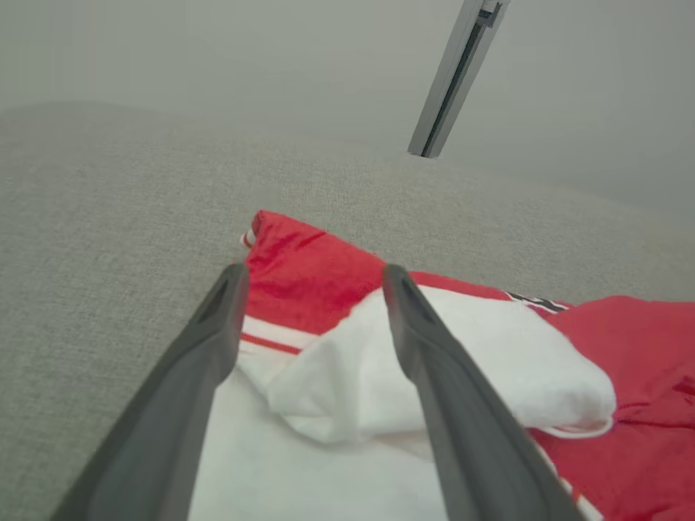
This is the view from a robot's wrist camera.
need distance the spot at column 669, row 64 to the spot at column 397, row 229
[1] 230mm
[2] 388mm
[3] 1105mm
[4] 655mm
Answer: 4
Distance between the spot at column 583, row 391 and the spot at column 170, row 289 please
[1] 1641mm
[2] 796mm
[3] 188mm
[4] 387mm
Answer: 3
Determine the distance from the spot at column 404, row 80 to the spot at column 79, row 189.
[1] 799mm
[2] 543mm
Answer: 2
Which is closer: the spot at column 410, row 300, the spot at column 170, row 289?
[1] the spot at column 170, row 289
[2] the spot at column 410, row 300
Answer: 2
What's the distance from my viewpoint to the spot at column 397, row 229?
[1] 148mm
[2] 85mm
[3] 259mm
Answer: 3
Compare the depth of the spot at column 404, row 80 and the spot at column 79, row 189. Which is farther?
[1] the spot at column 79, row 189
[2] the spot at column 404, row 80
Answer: 2
